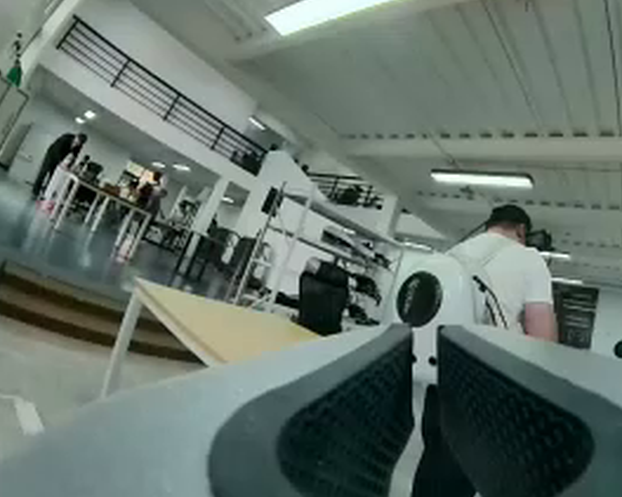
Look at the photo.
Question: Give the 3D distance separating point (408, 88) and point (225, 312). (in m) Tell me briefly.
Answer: Just about 2.26 metres.

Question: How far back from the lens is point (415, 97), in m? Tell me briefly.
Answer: The depth is 2.84 metres.

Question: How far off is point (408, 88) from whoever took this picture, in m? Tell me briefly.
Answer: Close to 2.75 metres.

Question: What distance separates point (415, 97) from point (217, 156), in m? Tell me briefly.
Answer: They're about 3.13 metres apart.

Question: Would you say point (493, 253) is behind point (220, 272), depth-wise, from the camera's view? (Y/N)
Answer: N

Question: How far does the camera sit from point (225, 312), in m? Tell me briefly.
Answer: Point (225, 312) sits about 1.88 metres away.

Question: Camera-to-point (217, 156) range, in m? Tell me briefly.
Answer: I'd say 5.03 metres.

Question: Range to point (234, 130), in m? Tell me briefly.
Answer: Maybe 4.98 metres.

